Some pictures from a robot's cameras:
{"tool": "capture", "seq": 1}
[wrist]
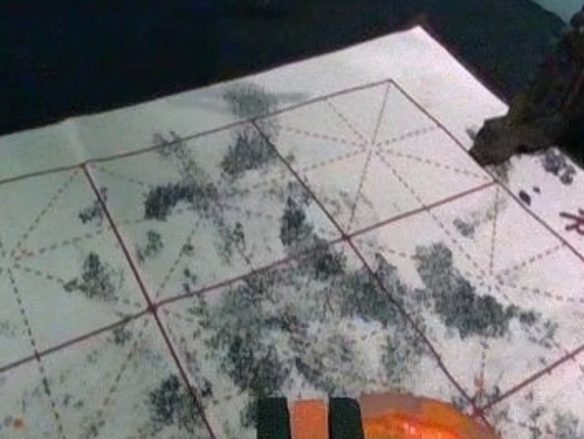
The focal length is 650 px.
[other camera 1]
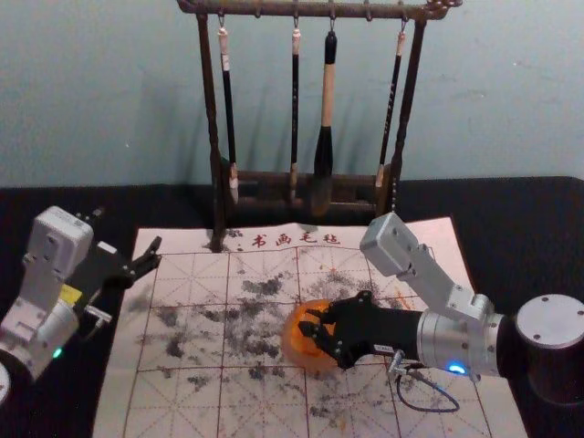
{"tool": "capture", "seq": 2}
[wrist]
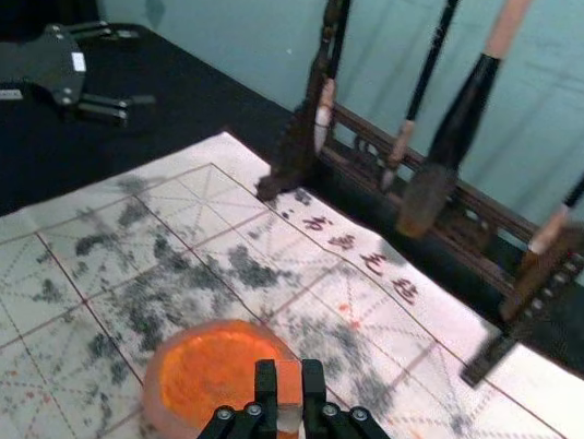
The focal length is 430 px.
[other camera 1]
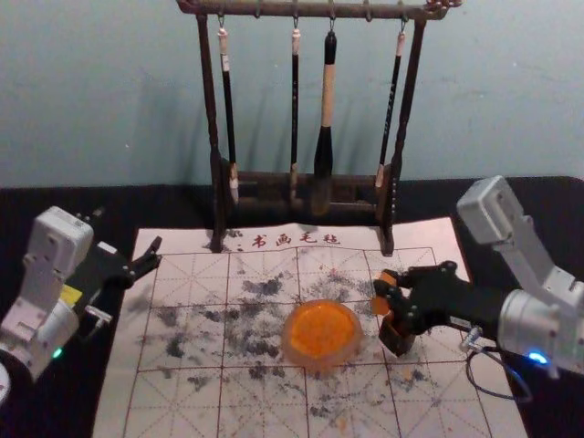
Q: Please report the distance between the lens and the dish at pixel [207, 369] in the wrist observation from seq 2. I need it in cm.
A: The distance from the camera to the dish at pixel [207, 369] in the wrist observation from seq 2 is 28.6 cm.
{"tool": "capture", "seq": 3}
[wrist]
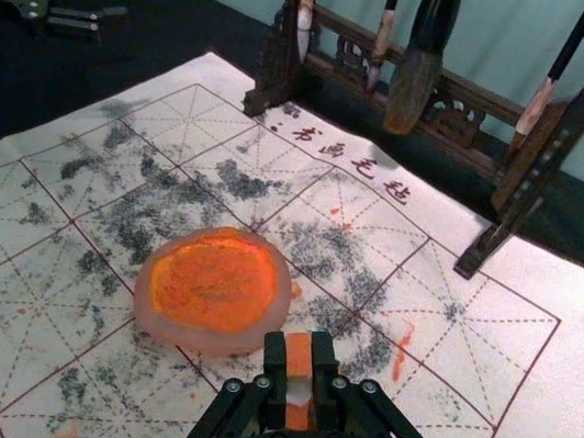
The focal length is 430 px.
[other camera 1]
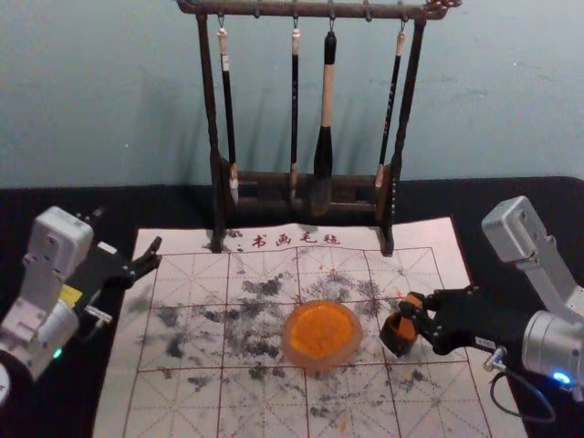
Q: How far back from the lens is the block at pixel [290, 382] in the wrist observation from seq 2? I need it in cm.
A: From the lens, the block at pixel [290, 382] in the wrist observation from seq 2 is about 15.4 cm away.
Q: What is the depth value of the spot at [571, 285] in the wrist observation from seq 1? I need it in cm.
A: The spot at [571, 285] in the wrist observation from seq 1 lies at roughly 30.6 cm from the camera.
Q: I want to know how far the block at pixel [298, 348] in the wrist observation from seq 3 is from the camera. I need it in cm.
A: Relative to the camera, the block at pixel [298, 348] in the wrist observation from seq 3 sits at a depth of 15.2 cm.
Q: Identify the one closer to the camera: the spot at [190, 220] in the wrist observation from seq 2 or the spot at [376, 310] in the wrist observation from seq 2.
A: Of the two, the spot at [190, 220] in the wrist observation from seq 2 and the spot at [376, 310] in the wrist observation from seq 2, the one nearest the camera is the spot at [376, 310] in the wrist observation from seq 2.
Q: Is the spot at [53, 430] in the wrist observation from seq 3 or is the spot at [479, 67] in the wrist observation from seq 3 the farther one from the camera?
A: Given the spot at [53, 430] in the wrist observation from seq 3 and the spot at [479, 67] in the wrist observation from seq 3, the farther one from the lens is the spot at [479, 67] in the wrist observation from seq 3.
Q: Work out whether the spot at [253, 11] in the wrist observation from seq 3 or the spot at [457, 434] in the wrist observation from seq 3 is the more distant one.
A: Checking the spot at [253, 11] in the wrist observation from seq 3 against the spot at [457, 434] in the wrist observation from seq 3, the farther from the camera turns out to be the spot at [253, 11] in the wrist observation from seq 3.
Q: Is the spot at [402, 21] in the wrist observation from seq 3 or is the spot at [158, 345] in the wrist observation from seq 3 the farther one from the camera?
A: Comparing the spot at [158, 345] in the wrist observation from seq 3 and the spot at [402, 21] in the wrist observation from seq 3, the more distant object is the spot at [402, 21] in the wrist observation from seq 3.
